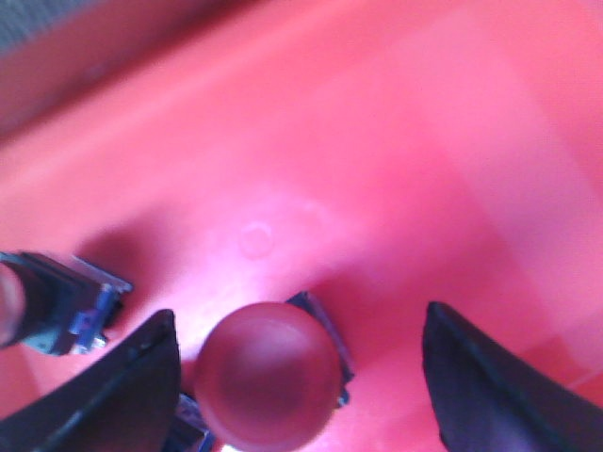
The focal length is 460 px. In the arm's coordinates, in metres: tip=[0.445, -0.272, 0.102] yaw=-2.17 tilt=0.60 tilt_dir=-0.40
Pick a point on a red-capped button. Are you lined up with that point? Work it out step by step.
Red-capped button: at (268, 374)
Where the gripper would land, going straight down: (310, 342)
Error right in the picture: about -0.011 m
Error up in the picture: about -0.007 m
Picture right, in the arm's axes = (cos(yaw), sin(yaw)) = (cos(-2.17), sin(-2.17)) = (-0.564, -0.826)
Picture up, in the arm's axes = (-sin(yaw), cos(yaw)) = (0.826, -0.564)
Move = error right * picture right + error up * picture up = -0.011 * (-0.564, -0.826) + (-0.007) * (0.826, -0.564) = (0.000, 0.013) m
New position = tip + move = (0.445, -0.272) + (0.000, 0.013) = (0.445, -0.259) m
Distance to move = sqrt(0.000^2 + 0.013^2) = 0.013 m
Lined up (within 0.02 m)? 0.013 < 0.02, so yes
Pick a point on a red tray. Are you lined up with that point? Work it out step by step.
Red tray: at (396, 142)
Where the gripper would land, going straight down: (310, 342)
Error right in the picture: about 0.029 m
Error up in the picture: about 0.079 m
Picture right, in the arm's axes = (cos(yaw), sin(yaw)) = (cos(-2.17), sin(-2.17)) = (-0.564, -0.826)
Picture up, in the arm's axes = (-sin(yaw), cos(yaw)) = (0.826, -0.564)
Move = error right * picture right + error up * picture up = 0.029 * (-0.564, -0.826) + 0.079 * (0.826, -0.564) = (0.049, -0.069) m
New position = tip + move = (0.445, -0.272) + (0.049, -0.069) = (0.494, -0.341) m
Distance to move = sqrt(0.049^2 + (-0.069)^2) = 0.085 m
Lined up (within 0.02 m)? 0.085 >= 0.02, so no
